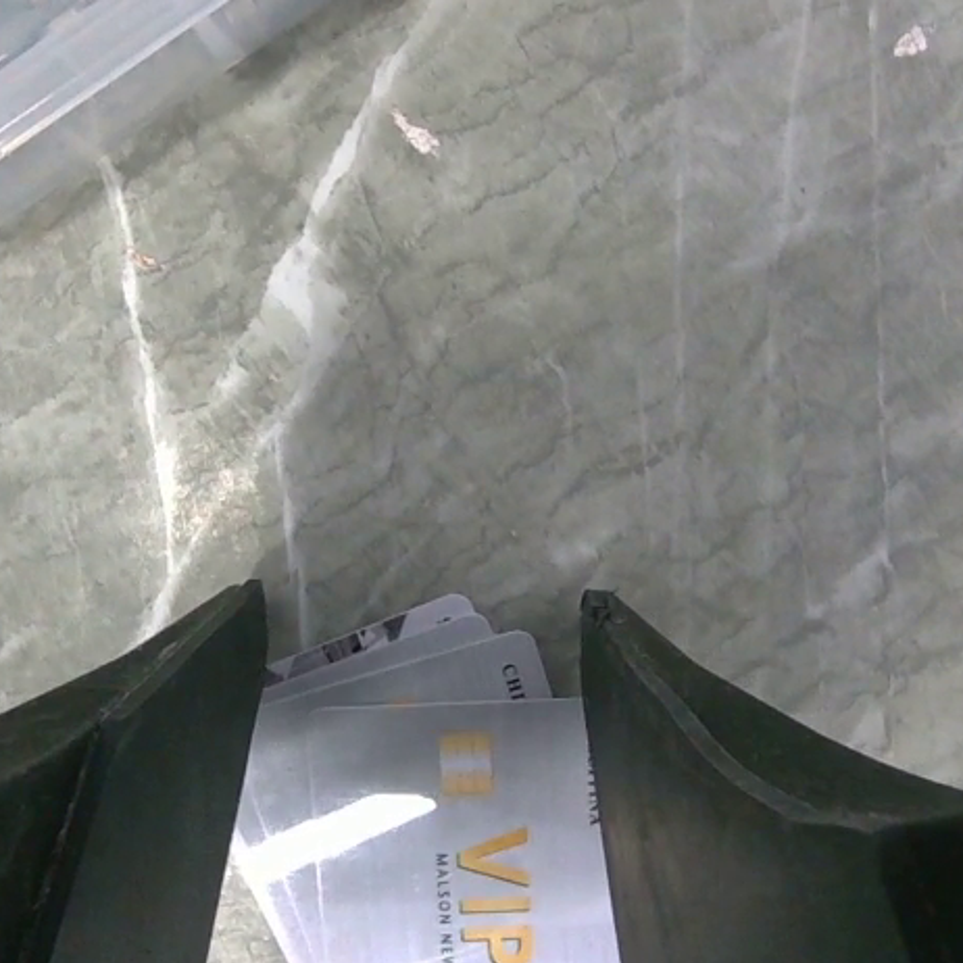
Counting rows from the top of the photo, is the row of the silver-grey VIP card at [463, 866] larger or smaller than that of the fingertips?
larger

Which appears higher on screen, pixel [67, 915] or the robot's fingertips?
the robot's fingertips

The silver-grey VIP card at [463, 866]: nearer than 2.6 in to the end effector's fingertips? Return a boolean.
true

